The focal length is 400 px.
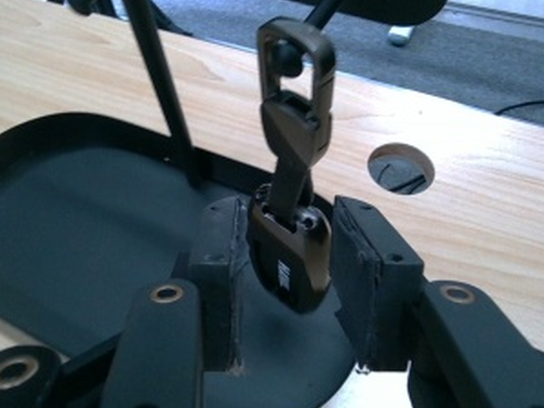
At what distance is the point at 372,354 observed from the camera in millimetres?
81

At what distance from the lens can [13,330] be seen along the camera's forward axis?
238 millimetres

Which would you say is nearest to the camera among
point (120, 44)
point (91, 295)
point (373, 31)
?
point (91, 295)

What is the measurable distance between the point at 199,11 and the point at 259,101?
53.52 inches

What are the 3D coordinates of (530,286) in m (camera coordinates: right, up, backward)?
(0.162, -0.052, -0.255)

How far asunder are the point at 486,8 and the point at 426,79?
471 millimetres

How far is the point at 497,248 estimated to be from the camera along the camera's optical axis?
269mm

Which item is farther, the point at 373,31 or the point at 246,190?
the point at 373,31

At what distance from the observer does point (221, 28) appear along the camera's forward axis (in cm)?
145.4

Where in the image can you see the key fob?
(292, 257)

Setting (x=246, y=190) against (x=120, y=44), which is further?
(x=120, y=44)

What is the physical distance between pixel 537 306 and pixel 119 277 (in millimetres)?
265

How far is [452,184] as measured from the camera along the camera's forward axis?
29.8 cm

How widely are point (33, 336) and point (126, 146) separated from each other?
0.153 m

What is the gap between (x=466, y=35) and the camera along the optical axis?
139.8 cm

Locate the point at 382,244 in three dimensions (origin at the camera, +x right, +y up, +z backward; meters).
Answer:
(0.022, -0.008, -0.081)

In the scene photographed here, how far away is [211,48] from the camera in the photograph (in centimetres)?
38.9

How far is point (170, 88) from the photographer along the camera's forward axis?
0.702 ft
